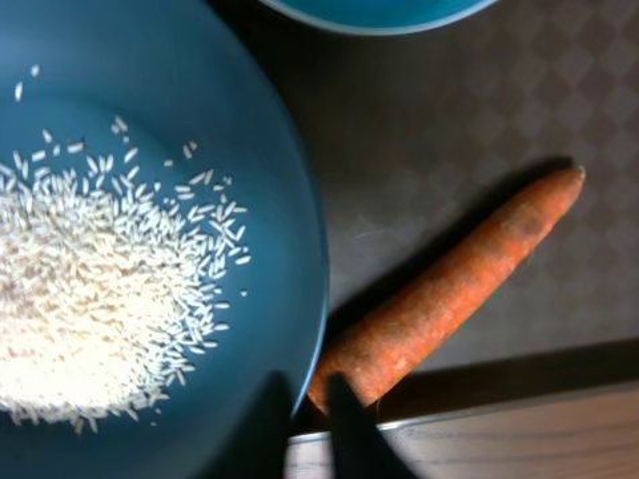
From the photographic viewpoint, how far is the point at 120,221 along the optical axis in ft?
0.541

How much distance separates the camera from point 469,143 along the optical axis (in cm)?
16.9

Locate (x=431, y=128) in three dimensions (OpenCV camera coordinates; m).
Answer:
(0.043, -0.043, 0.167)

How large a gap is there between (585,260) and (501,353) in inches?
2.04

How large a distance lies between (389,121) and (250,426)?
0.129m

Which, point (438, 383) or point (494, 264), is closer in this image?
point (494, 264)

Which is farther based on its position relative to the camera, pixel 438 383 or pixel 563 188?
pixel 438 383

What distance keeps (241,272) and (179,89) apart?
0.071 metres

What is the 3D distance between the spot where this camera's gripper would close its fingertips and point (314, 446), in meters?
0.115

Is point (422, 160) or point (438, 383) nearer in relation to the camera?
point (422, 160)

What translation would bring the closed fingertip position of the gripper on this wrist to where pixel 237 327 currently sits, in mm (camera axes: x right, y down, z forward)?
(-29, 2, 80)

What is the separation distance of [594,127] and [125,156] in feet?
0.593

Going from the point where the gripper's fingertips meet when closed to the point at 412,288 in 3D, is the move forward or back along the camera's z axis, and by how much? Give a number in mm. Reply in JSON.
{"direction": "forward", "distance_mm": 73}

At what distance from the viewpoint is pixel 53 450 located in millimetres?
173

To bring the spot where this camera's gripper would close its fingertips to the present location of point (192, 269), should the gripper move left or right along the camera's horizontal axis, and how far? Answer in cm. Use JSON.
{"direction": "left", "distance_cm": 4.6}

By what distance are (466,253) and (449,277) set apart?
1.1 cm

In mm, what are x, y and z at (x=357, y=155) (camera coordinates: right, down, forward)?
(14, -33, 168)

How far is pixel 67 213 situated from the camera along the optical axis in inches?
6.42

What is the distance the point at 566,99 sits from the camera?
16.8 cm

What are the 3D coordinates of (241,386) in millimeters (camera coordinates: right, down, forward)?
(-32, 59, 173)

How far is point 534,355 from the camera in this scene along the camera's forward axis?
0.622 feet

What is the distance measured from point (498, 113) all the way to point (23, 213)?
0.188m

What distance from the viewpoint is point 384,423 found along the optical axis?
0.191 meters

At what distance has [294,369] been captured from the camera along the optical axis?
14.2 centimetres

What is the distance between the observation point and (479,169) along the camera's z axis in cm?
17.2
